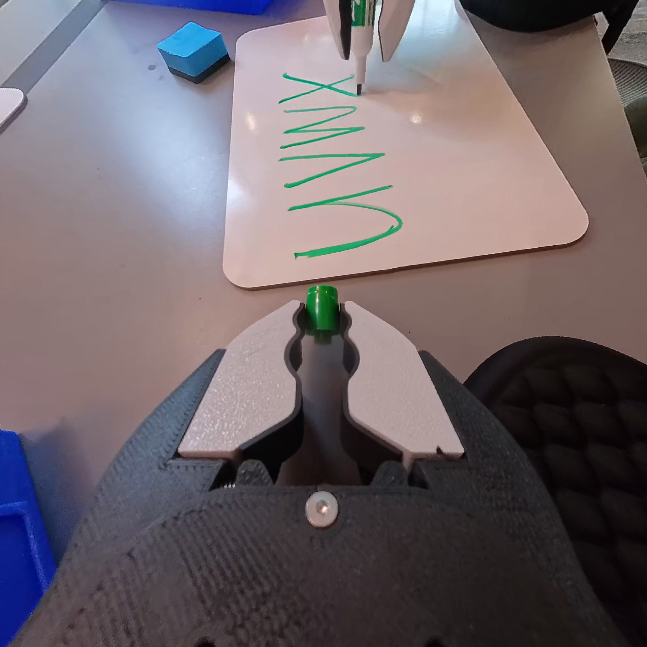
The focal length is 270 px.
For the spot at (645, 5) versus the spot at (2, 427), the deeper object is the spot at (645, 5).
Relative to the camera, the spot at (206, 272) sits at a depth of 18.3 cm.
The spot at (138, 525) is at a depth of 5.1 cm.
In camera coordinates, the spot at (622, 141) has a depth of 18.7 cm.
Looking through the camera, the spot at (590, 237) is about 16.3 cm away.
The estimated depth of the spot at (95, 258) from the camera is 19.8 cm.
